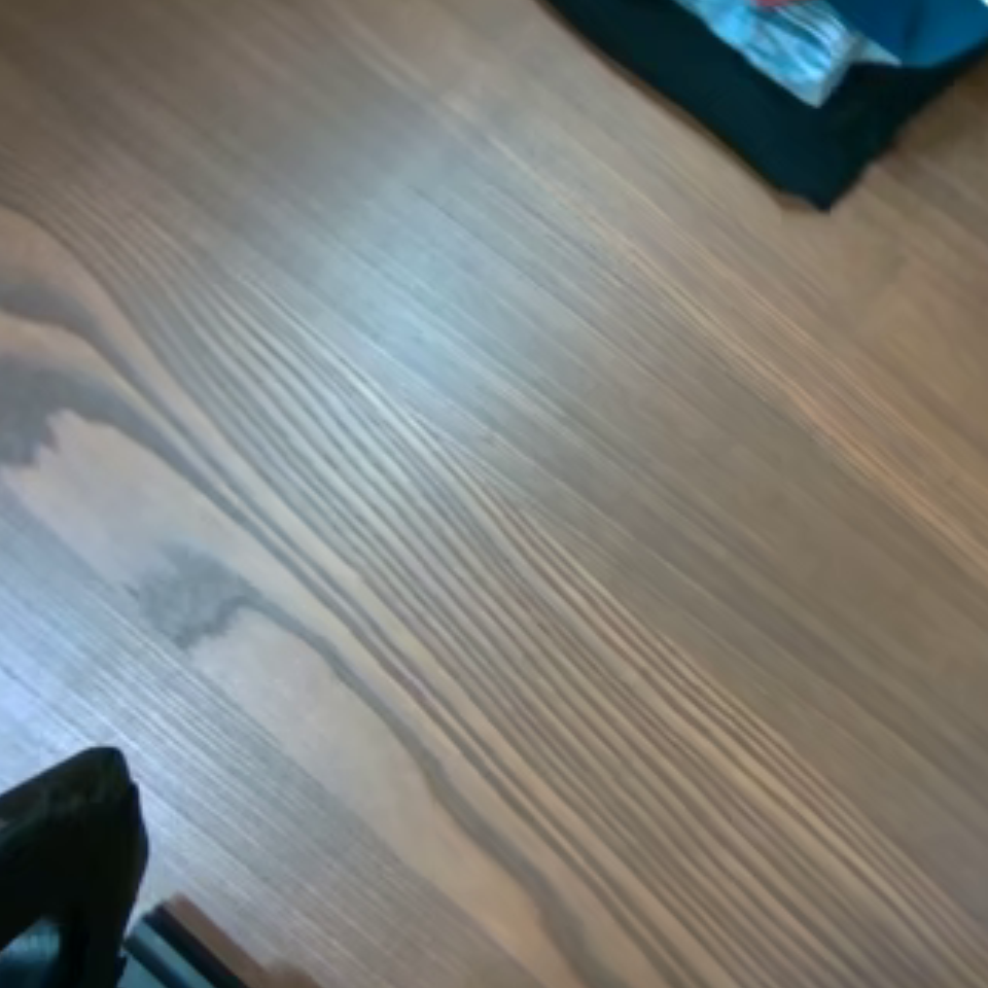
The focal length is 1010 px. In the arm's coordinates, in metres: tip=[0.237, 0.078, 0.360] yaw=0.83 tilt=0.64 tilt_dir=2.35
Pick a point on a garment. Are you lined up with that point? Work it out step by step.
Garment: at (807, 146)
Where the gripper would land, going straight down: (598, 668)
Gap right in the image ≈ 0.096 m
Gap up in the image ≈ 0.249 m
Image right, in the arm's axes = (cos(yaw), sin(yaw)) = (cos(0.83), sin(0.83)) = (0.675, 0.738)
Image up, in the arm's axes = (-sin(yaw), cos(yaw)) = (-0.738, 0.675)
Move = gap right × image right + gap up × image up = 0.096 × (0.675, 0.738) + 0.249 × (-0.738, 0.675) = (-0.119, 0.239) m
New position = tip + move = (0.237, 0.078) + (-0.119, 0.239) = (0.118, 0.317) m
Distance to move = √((-0.119)² + 0.239²) = 0.267 m
Lined up (within 0.02 m)? 0.267 ≥ 0.02, so no
